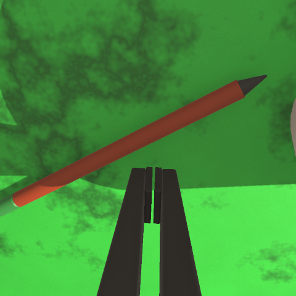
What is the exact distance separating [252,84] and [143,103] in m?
0.041

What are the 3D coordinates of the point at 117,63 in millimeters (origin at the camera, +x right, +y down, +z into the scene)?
(-12, -32, 134)

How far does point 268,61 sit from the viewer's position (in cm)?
13.0

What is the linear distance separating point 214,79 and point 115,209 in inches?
2.96

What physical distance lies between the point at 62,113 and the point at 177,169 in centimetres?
5.3

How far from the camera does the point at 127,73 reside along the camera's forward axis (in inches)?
5.36

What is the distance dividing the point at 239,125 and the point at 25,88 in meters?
0.085

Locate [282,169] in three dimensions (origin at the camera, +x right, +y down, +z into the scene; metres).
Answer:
(0.056, 0.009, 0.151)

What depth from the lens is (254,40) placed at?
4.98 inches

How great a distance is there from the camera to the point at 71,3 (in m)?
0.125

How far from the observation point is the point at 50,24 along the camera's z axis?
13.0 centimetres

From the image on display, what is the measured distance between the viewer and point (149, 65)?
0.134m

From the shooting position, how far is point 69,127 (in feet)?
0.490

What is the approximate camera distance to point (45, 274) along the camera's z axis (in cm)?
19.4

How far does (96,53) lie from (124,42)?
0.011 m

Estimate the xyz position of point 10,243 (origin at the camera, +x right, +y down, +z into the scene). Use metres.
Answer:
(-0.070, 0.049, 0.185)

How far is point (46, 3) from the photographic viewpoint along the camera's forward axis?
4.96 inches
